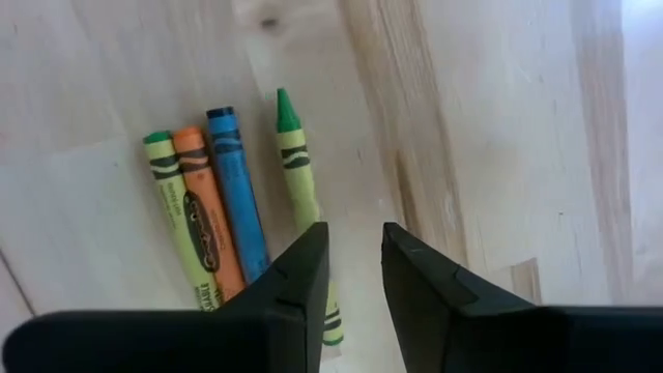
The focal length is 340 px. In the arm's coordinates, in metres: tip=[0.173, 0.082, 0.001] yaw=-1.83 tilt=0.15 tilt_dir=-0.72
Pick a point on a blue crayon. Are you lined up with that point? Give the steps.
Blue crayon: pixel (224, 130)
Where the gripper would land: (355, 228)
Gap right in the picture ≈ -0.042 m
Gap up in the picture ≈ 0.035 m
Picture right, in the arm's axes = (cos(yaw), sin(yaw)) = (cos(-1.83), sin(-1.83)) = (-0.256, -0.967)
Picture up, in the arm's axes = (-sin(yaw), cos(yaw)) = (0.967, -0.256)
Move = gap right × picture right + gap up × picture up = -0.042 × (-0.256, -0.967) + 0.035 × (0.967, -0.256) = (0.045, 0.032) m
Target = tip + move = (0.173, 0.082) + (0.045, 0.032) = (0.218, 0.114) m
Distance to move = √(0.045² + 0.032²) = 0.055 m
Lined up (within 0.02 m)? 0.055 ≥ 0.02, so no
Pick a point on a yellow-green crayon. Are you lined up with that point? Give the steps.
Yellow-green crayon: pixel (160, 149)
Where the gripper would land: (355, 228)
Gap right in the picture ≈ -0.061 m
Gap up in the picture ≈ 0.030 m
Picture right, in the arm's axes = (cos(yaw), sin(yaw)) = (cos(-1.83), sin(-1.83)) = (-0.256, -0.967)
Picture up, in the arm's axes = (-sin(yaw), cos(yaw)) = (0.967, -0.256)
Move = gap right × picture right + gap up × picture up = -0.061 × (-0.256, -0.967) + 0.030 × (0.967, -0.256) = (0.045, 0.051) m
Target = tip + move = (0.173, 0.082) + (0.045, 0.051) = (0.218, 0.133) m
Distance to move = √(0.045² + 0.051²) = 0.068 m
Lined up (within 0.02 m)? 0.068 ≥ 0.02, so no
